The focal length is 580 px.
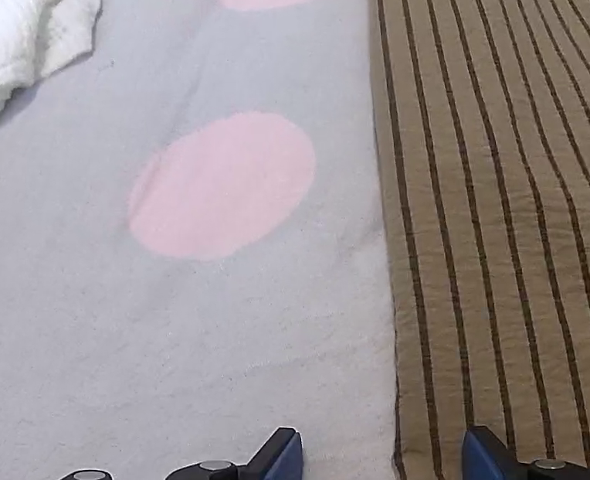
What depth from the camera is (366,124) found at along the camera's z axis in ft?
0.798

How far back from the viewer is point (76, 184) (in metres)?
0.236

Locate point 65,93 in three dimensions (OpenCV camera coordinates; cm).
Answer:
(-11.7, -7.4, 26.9)

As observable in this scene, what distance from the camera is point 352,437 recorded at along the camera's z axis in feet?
0.565

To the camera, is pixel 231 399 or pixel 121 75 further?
pixel 121 75

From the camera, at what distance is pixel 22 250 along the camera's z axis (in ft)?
0.723

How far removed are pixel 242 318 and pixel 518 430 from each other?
0.098 meters

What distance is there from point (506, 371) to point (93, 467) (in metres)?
0.136

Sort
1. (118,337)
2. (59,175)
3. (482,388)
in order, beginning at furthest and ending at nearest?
(59,175)
(118,337)
(482,388)

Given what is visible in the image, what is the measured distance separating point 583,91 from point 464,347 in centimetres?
13.0

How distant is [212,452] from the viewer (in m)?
0.174

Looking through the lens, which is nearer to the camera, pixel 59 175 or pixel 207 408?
pixel 207 408

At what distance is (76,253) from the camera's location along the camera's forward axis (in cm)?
21.7

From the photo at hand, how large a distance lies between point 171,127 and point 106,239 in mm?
59

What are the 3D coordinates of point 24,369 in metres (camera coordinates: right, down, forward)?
(-0.101, 0.044, 0.193)

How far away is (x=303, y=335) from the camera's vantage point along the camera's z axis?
0.631ft

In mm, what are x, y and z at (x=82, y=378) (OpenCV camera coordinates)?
(-76, 46, 190)

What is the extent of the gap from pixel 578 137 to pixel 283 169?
0.117 m

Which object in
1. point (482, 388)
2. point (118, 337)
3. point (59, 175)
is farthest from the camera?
point (59, 175)

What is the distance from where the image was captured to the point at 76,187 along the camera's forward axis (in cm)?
23.5

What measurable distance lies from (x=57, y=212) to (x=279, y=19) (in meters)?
0.148

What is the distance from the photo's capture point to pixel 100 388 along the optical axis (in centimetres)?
18.7

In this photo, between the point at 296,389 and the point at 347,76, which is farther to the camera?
the point at 347,76
